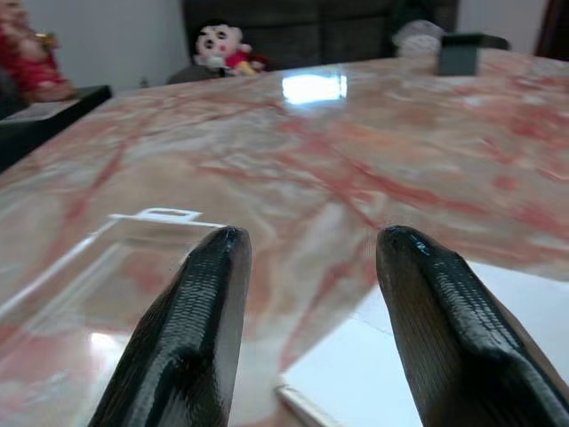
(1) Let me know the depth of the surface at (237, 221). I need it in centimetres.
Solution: Approx. 28.8 centimetres
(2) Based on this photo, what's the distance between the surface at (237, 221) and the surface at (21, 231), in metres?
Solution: Approx. 0.195 metres
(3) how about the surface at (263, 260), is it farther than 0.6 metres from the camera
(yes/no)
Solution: No
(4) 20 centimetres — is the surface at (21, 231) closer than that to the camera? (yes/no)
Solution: No
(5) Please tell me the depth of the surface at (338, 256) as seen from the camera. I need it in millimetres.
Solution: Approx. 239 millimetres
